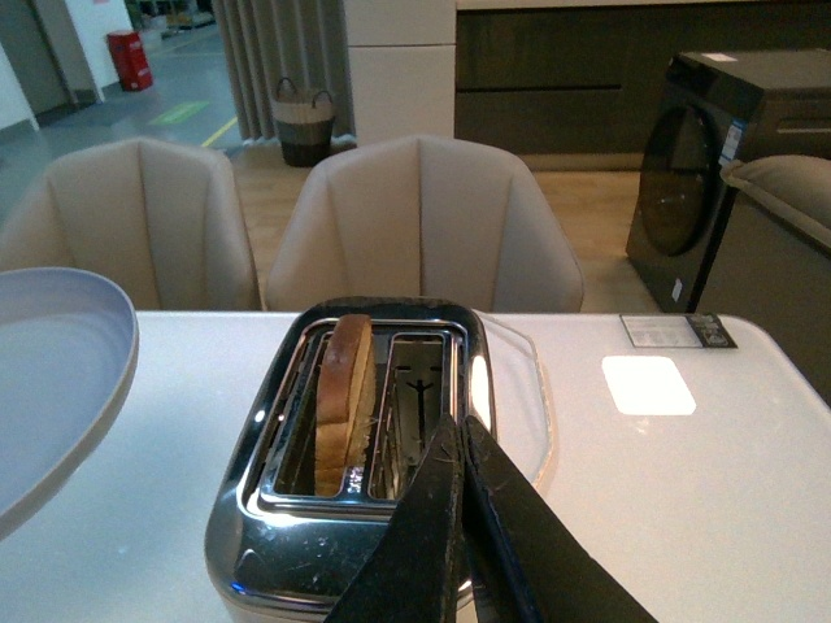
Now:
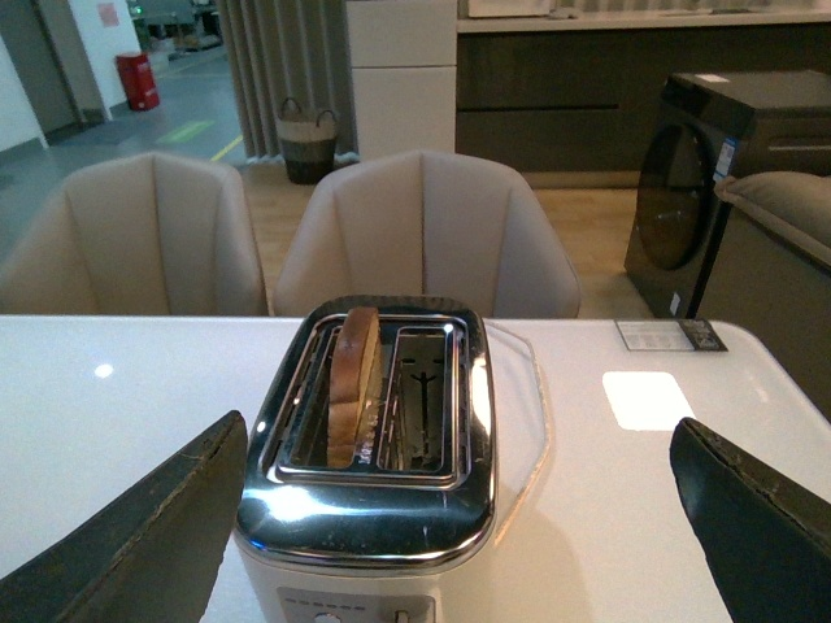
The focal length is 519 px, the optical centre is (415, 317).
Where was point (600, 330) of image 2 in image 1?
[605, 325]
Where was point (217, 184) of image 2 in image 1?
[206, 172]
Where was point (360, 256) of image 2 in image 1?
[355, 246]
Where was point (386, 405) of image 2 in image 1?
[379, 422]
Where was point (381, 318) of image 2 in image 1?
[374, 324]
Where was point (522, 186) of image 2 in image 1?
[524, 173]
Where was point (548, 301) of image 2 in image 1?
[550, 294]
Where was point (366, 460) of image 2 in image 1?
[356, 488]
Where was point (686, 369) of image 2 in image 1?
[694, 367]
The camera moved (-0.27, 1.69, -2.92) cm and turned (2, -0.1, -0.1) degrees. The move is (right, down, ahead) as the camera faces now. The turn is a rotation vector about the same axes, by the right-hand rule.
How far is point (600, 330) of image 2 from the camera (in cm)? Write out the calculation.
In image 1: (605, 325)
Lens distortion: small
Corrected for the turn = (605, 325) rotated by (-2, 0.1, 0.1) degrees = (606, 343)
Parallax in y = 343 - 330 = 13 px
Pixels from centre = 343 - 317 = 26 px
Depth = (focal length * move down - pixels from centre * move ahead) / parallax = (519 * 1.69 - 26 * (-2.92)) / 13 = (877.11 - (-75.92)) / 13 = 953.03 / 13 = 73.3 cm
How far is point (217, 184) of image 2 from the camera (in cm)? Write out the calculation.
In image 1: (206, 172)
Lens distortion: small
Corrected for the turn = (206, 172) rotated by (-2, 0.1, 0.1) degrees = (209, 191)
Parallax in x = 209 - 217 = -8 px, too small to triangulate
Depth ~ 91.4 cm
